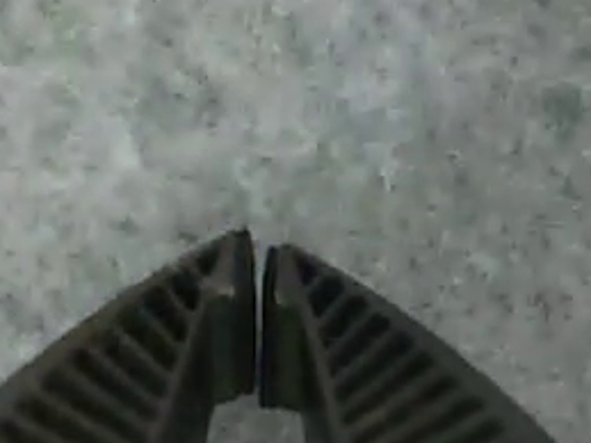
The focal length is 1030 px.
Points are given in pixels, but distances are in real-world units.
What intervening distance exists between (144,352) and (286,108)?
0.163 feet

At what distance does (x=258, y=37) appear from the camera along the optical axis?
14.6cm

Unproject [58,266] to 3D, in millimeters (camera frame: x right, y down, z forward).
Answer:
(-32, 6, 143)

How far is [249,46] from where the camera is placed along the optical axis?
14.6 cm

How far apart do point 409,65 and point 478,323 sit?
3.9 centimetres

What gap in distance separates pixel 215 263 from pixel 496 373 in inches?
1.94

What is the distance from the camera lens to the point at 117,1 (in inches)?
5.64

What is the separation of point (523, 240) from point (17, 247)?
7.2 cm

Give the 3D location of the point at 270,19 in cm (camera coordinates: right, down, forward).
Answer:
(-0.4, -2.9, 14.7)

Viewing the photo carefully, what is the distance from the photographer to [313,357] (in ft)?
0.355

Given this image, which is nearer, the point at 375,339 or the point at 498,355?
the point at 375,339

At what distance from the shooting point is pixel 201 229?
14.6cm

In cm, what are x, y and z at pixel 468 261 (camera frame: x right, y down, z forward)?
(2.5, 0.6, 15.1)

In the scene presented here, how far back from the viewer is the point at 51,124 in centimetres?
14.2

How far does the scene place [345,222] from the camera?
149 mm

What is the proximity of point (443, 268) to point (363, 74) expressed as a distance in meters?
0.030

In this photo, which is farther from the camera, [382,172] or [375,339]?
[382,172]

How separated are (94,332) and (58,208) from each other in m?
0.038

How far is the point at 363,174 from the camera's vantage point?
149 millimetres

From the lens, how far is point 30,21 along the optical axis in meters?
0.142
